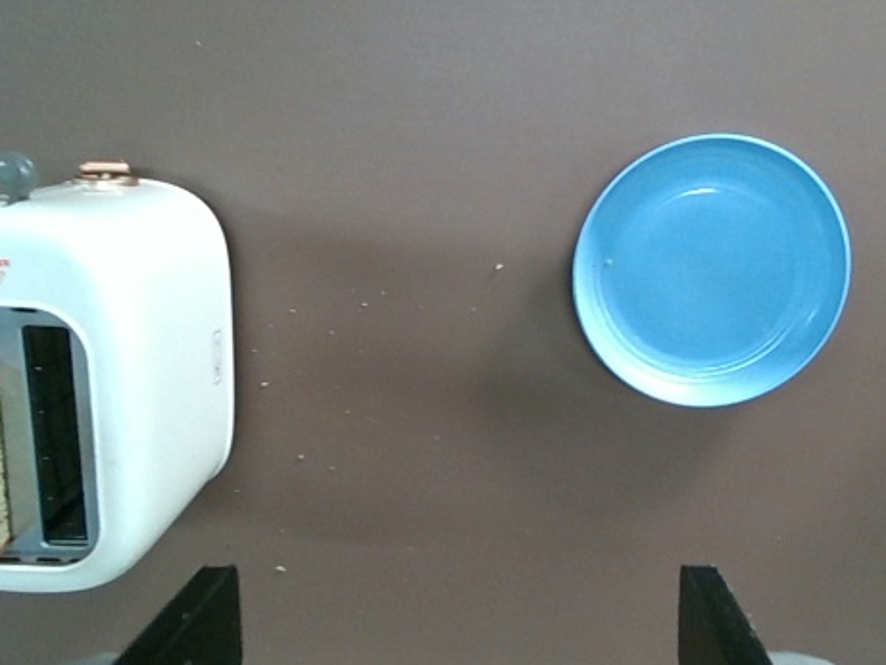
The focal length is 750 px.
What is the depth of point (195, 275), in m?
0.472
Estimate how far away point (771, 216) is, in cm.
53.6
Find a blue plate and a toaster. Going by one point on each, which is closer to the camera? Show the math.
Blue plate: pixel (710, 266), depth ≈ 54.6 cm
Toaster: pixel (91, 279), depth ≈ 38.0 cm
Comparison: 38.0 < 54.6
Closer to the camera: toaster
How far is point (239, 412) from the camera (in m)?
0.571
